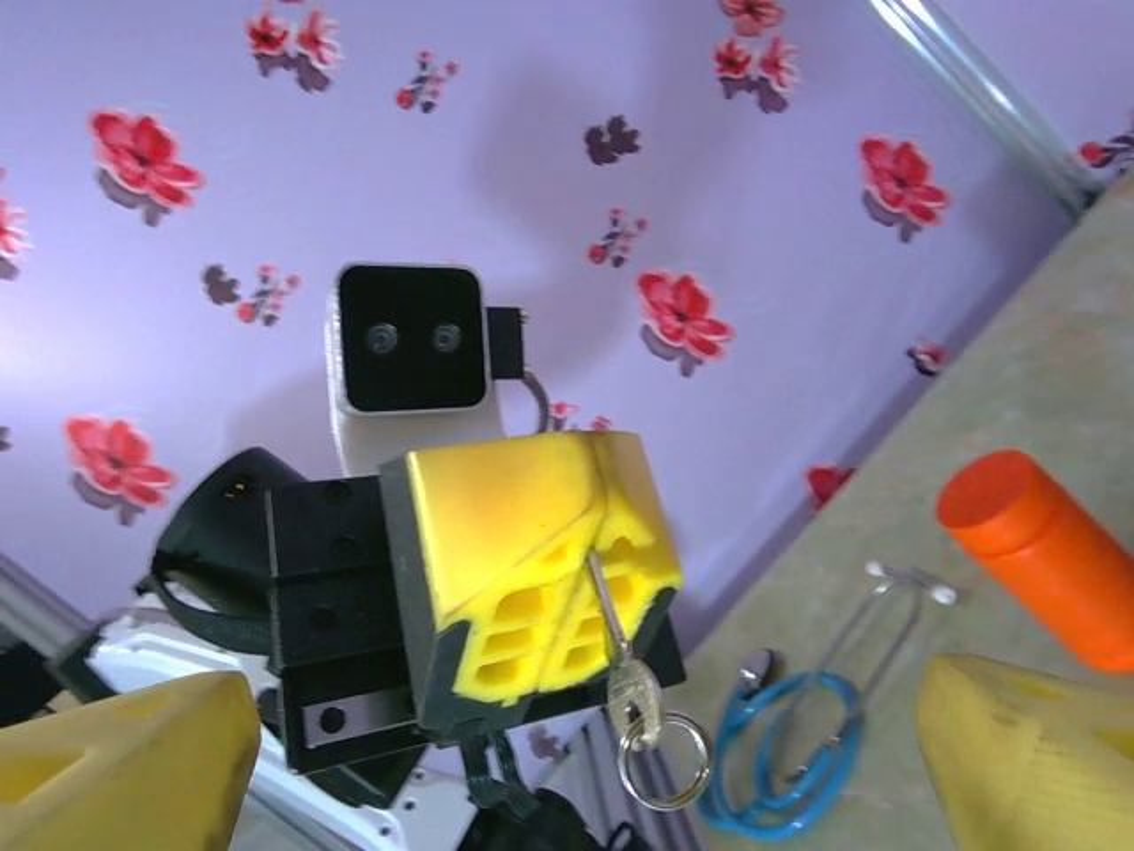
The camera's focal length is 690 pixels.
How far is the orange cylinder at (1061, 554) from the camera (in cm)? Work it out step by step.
True size ≈ 5.0 cm
Opposite edges: (1018, 600), (1093, 520)
Size in the image = √((1093 − 1018)² + (600 − 520)²) = 110 px
Distance = focal length × true size / size in the image = 690 × 5.0 / 110 = 31.4 cm
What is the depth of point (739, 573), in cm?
74.5
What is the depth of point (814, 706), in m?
0.468
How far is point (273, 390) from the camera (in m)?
0.693
